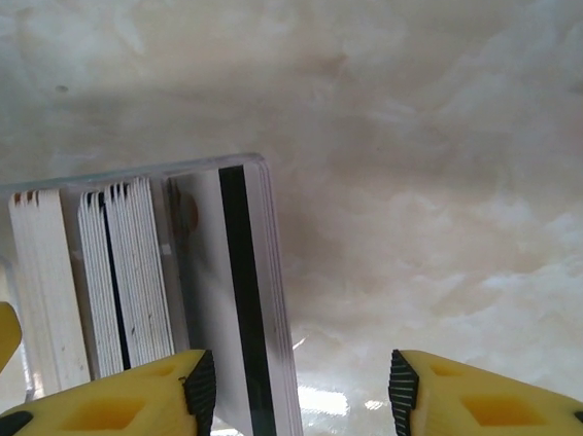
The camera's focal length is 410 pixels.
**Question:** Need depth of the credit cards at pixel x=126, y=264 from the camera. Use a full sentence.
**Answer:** The credit cards at pixel x=126, y=264 sit 110 mm from the camera.

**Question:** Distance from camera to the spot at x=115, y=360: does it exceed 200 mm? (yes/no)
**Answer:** No

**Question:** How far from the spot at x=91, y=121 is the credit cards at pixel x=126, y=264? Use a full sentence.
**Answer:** Going straight from the credit cards at pixel x=126, y=264 to the spot at x=91, y=121 covers 98 mm.

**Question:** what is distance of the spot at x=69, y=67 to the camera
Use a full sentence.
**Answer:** The distance between the camera and the spot at x=69, y=67 comes out to 177 mm.

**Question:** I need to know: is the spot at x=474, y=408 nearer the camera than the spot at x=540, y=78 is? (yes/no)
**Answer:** Yes

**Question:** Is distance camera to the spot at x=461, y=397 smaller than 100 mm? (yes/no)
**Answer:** Yes

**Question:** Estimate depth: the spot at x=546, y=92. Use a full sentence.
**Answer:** The range from the camera to the spot at x=546, y=92 is 160 mm.

